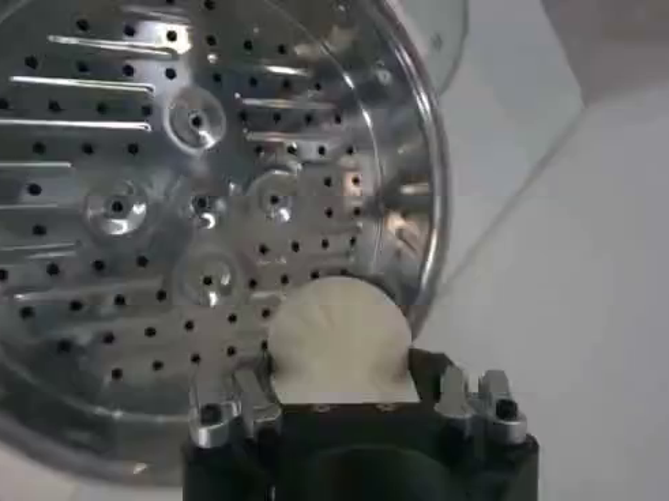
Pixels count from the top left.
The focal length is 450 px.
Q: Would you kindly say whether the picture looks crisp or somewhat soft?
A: Somewhat soft and blurry
Q: Quick check: how far is the spot at <47, 61> from the steamer wall located at <424, 232>?
A: Approx. 24.9 cm
Q: How far back from the lens is the spot at <102, 249>?
A: Approx. 26.4 cm
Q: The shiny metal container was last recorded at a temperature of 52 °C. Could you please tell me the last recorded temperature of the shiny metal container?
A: The shiny metal container was last recorded at 52 °C.
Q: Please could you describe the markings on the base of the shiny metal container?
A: Small holes and raised ridges
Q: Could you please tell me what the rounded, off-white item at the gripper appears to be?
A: A bun
Q: From the camera's viewpoint, is the spot at <15, 38> closer in than the spot at <443, 293>? Yes or no?
A: Yes
Q: Give the depth of the steamer wall located at <424, 232> relative to the camera.
A: Approx. 30.6 cm
